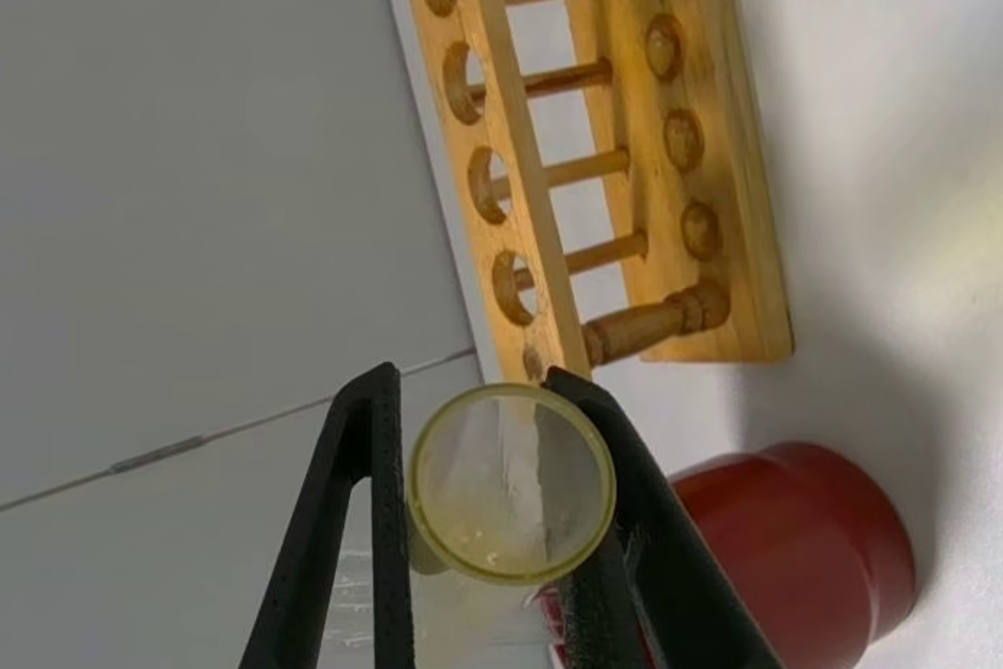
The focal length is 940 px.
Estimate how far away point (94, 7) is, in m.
0.41
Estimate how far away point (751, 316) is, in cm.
29.2
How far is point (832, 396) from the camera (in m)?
0.29
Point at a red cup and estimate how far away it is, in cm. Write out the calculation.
Location: (799, 523)
Edge pixels: (754, 453), (871, 641)
Apparent size = sqrt((871 - 754)^2 + (641 - 453)^2) = 221 px
True size ≈ 6.4 cm
Distance from the camera = focal length * true size / apparent size = 940 * 6.4 / 221 = 27.2 cm
